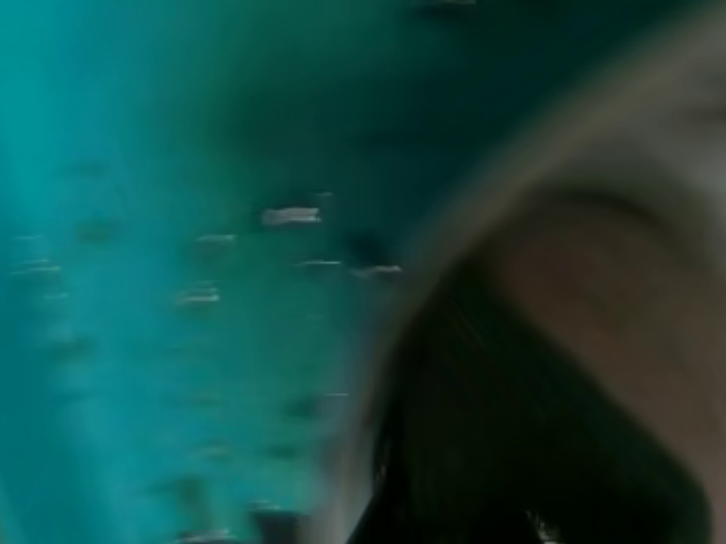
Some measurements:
Q: From where this photo was taken, how far away is the spot at 368,283?
Options: 4.5 cm | 9.5 cm
A: 9.5 cm
Q: How far off is the spot at 21,71 from whoever took this picture?
Options: 9.3 cm | 4.7 cm | 18.4 cm | 36.4 cm
A: 9.3 cm
Q: Distance, the spot at 21,71 to the spot at 322,270?
Options: 4.7 cm | 2.2 cm
A: 4.7 cm
Q: depth from camera for the spot at 357,209
Options: 5.4 cm | 8.9 cm | 3.3 cm
A: 8.9 cm
